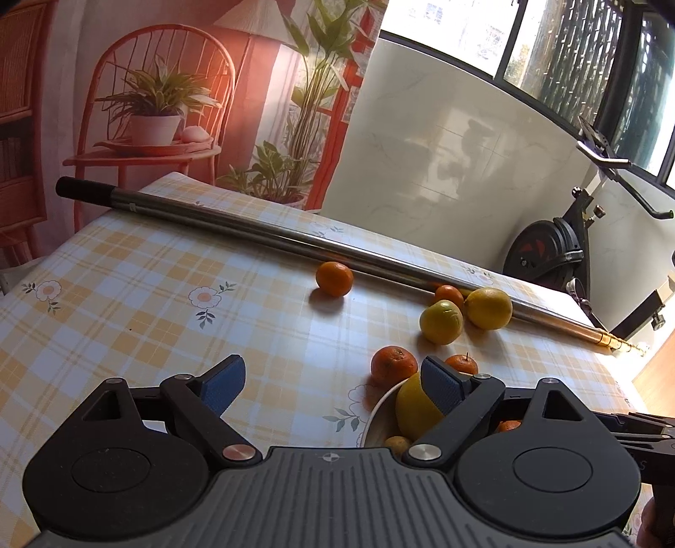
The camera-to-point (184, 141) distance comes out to 72 cm.
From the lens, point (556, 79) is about 112 cm away.
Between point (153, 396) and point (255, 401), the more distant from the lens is point (255, 401).
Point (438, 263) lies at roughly 50 cm from the camera.
